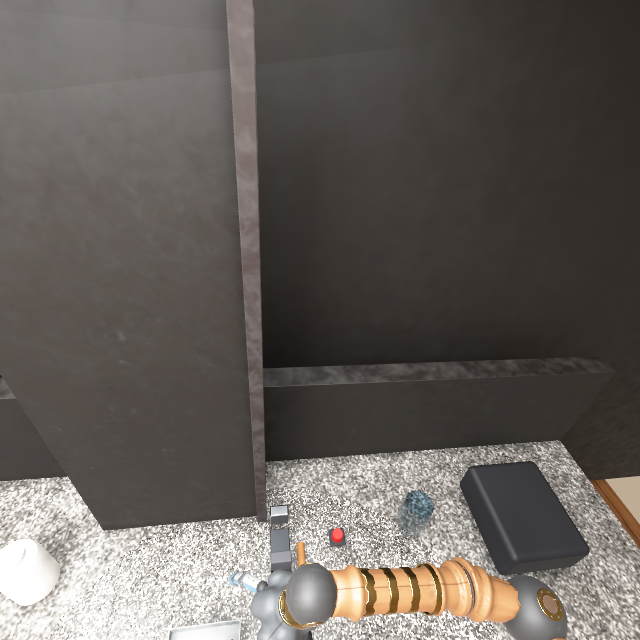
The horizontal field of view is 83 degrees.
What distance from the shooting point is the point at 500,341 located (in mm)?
1452

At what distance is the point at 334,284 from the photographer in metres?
1.183

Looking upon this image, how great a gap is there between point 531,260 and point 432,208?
17.15 inches

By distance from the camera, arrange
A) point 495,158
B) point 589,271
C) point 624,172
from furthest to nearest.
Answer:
point 589,271
point 624,172
point 495,158

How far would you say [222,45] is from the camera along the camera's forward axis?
17.14 inches

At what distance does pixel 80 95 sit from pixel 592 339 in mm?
1825

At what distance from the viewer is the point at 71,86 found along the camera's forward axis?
441 mm

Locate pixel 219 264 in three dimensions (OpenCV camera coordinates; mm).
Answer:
(-170, -94, 613)

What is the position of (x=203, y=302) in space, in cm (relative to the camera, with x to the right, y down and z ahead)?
(-21.1, -3.2, 65.5)

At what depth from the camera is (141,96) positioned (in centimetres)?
45.6

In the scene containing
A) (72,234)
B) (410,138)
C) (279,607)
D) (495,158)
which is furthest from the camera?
(495,158)

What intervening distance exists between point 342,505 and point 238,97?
3.986 ft

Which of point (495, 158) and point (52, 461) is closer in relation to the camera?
point (495, 158)

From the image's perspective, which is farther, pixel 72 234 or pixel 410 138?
pixel 410 138

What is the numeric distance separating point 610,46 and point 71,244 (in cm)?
124.1

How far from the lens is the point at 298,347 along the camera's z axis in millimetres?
1333

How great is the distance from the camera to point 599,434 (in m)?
2.024

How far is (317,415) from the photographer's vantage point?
1208mm

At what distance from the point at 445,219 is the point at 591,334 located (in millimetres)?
921

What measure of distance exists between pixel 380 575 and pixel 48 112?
2.716 ft

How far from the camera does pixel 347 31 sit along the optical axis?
78.4 cm

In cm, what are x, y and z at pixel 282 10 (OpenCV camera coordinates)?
(-7.8, -64.0, 74.9)

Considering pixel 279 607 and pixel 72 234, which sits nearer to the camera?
pixel 72 234
